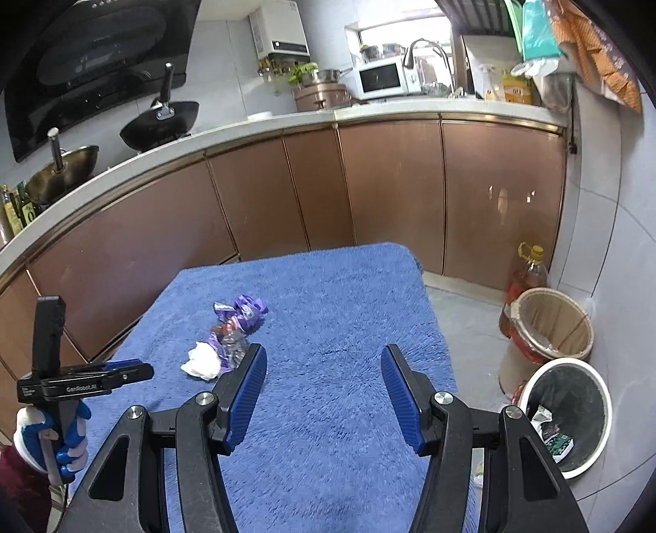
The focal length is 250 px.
Question: Say the depth of the surface at (399, 120).
Answer: In camera coordinates, the surface at (399, 120) has a depth of 75.3 cm.

Question: Say which is nearer to the lens: the surface at (135, 269) or the surface at (359, 413).
Answer: The nearer to the camera, of the surface at (135, 269) and the surface at (359, 413), is the surface at (359, 413).

Question: I need to know which of the surface at (312, 96) and the surface at (224, 338) is farther from the camera.
Answer: Comparing the surface at (312, 96) with the surface at (224, 338), the object at greater depth is the surface at (312, 96).

Question: Estimate the camera's range to the surface at (521, 362).
Answer: The distance from the camera to the surface at (521, 362) comes out to 47.9 cm.

Question: How far off is the surface at (399, 120) from the surface at (359, 413)?
Answer: The distance of the surface at (359, 413) from the surface at (399, 120) is about 93.1 cm.

